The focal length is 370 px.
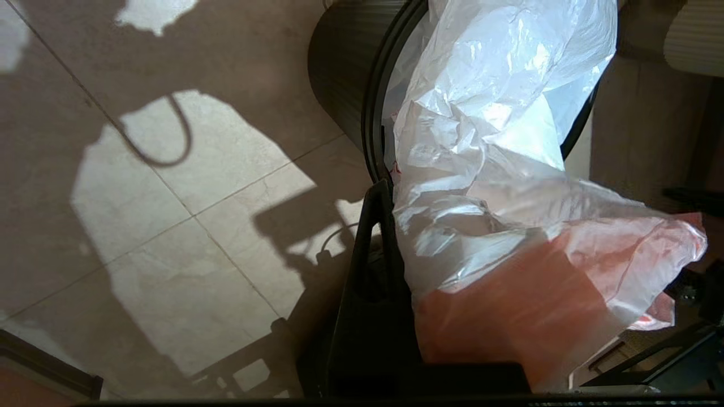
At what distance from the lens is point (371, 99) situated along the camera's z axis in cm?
28.1

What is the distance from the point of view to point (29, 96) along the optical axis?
1.327 feet

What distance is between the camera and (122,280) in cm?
54.8

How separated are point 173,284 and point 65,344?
18.1 cm

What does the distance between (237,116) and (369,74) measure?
10.98 inches

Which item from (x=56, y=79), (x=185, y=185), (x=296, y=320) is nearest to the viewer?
(x=56, y=79)

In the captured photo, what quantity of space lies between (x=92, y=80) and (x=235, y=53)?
0.163 metres

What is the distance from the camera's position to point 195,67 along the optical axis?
45.5 cm

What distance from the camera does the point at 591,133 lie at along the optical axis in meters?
0.811

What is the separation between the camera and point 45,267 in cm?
49.4

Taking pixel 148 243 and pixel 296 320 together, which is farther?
pixel 296 320

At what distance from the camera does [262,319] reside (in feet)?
2.276

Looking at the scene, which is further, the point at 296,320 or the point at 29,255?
the point at 296,320

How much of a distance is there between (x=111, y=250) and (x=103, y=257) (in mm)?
16

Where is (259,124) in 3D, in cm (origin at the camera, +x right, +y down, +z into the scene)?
(-14.5, -11.8, 51.8)

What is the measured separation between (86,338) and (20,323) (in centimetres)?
8.4

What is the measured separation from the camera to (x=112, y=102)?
437 millimetres

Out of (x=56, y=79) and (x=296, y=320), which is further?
(x=296, y=320)

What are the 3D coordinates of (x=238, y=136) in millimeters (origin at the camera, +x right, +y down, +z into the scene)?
(-174, -100, 516)

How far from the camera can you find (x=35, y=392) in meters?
0.519

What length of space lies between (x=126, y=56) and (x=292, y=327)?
534 millimetres

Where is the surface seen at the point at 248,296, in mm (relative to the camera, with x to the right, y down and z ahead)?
(-203, 159, 655)

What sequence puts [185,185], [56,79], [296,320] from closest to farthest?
[56,79] → [185,185] → [296,320]
